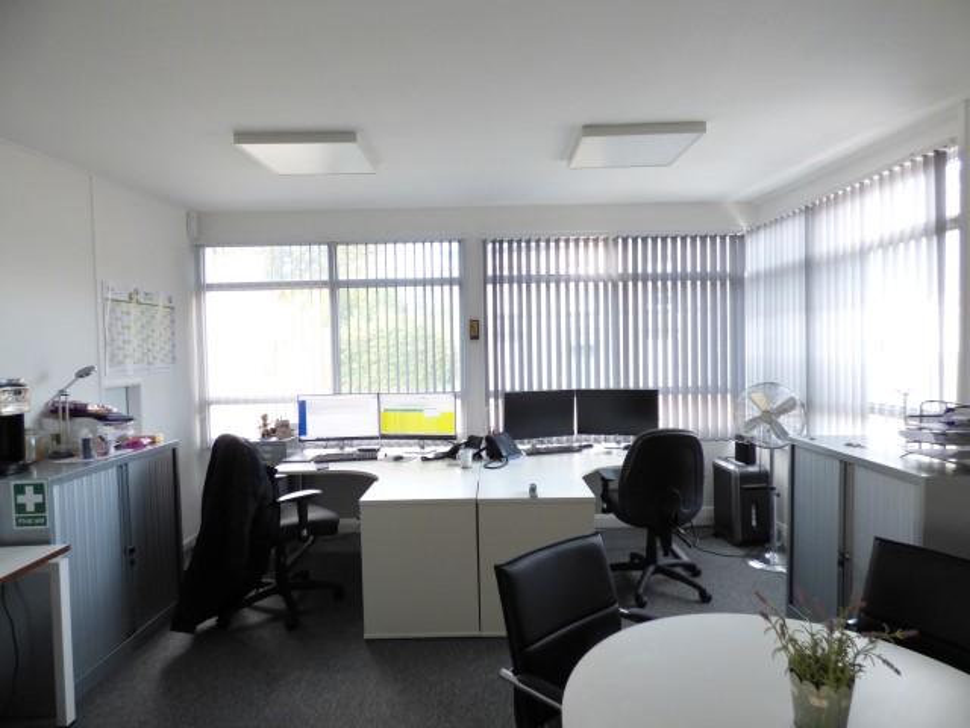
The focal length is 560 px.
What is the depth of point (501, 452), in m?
3.743
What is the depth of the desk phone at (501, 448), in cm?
381.5
